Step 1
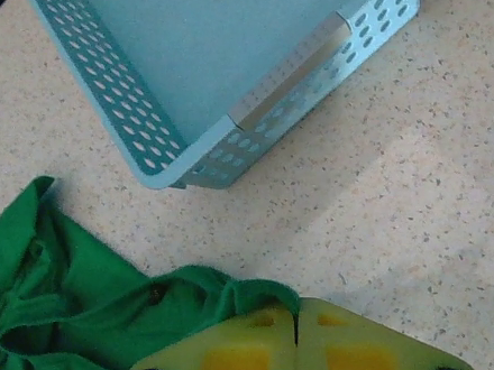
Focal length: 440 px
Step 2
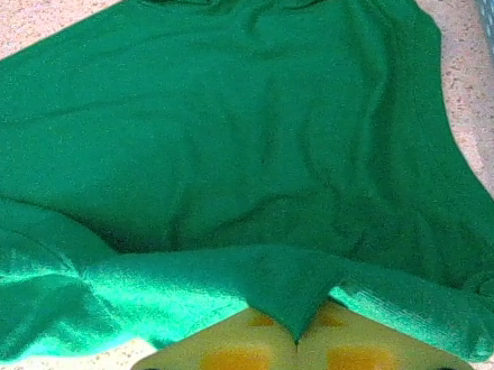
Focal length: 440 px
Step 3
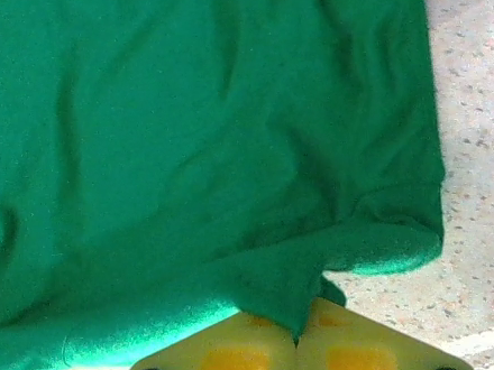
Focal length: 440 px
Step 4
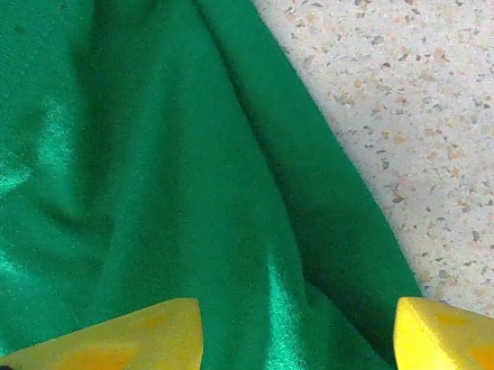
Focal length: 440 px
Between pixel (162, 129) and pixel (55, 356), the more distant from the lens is pixel (162, 129).
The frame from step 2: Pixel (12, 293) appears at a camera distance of 39 cm.
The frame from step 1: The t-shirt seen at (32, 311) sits 35 cm from the camera.
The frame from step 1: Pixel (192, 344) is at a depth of 7 cm.
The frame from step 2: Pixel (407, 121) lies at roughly 29 cm from the camera.
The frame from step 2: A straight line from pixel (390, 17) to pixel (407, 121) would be 8 cm long.
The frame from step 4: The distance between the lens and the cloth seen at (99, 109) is 15 cm.
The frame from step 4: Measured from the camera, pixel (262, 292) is 14 cm away.
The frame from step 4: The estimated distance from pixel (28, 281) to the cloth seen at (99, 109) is 6 cm.
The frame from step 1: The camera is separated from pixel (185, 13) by 37 cm.
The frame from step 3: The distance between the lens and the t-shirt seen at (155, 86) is 27 cm.
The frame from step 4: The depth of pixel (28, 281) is 16 cm.
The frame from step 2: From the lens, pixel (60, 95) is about 42 cm away.
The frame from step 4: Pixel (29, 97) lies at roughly 15 cm from the camera.
